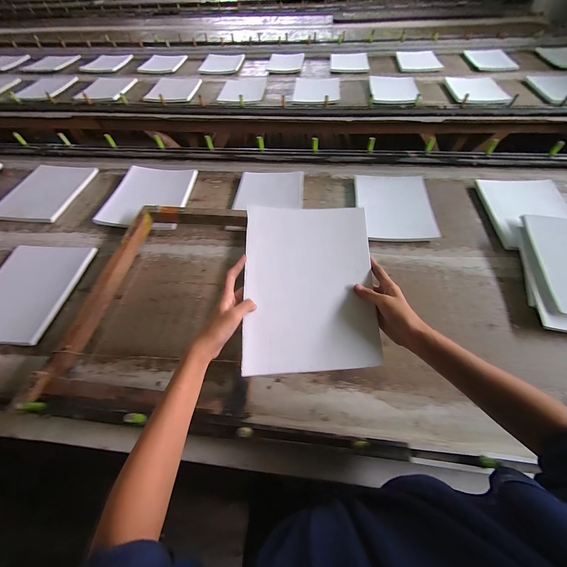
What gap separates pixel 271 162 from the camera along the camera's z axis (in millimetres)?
859

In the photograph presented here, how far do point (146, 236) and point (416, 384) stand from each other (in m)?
0.77

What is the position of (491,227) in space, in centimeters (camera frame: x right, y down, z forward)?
(57.7, -15.6, 66.4)

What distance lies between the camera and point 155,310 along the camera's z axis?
56.4 centimetres

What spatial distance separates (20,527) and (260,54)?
7.610 ft

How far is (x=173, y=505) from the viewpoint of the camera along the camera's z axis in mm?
1024

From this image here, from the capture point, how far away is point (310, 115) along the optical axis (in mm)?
1087

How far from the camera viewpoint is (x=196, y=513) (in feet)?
3.44

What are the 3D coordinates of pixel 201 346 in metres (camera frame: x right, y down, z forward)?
(-0.104, 0.080, 0.303)

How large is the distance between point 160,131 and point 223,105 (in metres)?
0.40

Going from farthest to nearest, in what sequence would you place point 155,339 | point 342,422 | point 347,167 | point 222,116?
point 222,116 → point 347,167 → point 155,339 → point 342,422

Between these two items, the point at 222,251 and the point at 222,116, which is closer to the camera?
the point at 222,251

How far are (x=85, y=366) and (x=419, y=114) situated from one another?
1.43 m

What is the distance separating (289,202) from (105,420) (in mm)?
665

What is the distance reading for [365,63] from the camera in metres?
1.35

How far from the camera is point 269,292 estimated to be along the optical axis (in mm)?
379

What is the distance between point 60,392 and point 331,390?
50.1cm

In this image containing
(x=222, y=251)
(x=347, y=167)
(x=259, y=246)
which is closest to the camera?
(x=259, y=246)

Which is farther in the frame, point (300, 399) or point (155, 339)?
point (155, 339)

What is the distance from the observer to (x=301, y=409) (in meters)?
0.45

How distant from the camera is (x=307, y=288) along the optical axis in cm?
39.2

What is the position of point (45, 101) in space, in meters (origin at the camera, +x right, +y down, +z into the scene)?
(-1.168, -0.891, 1.173)

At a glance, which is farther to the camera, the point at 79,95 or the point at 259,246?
the point at 79,95
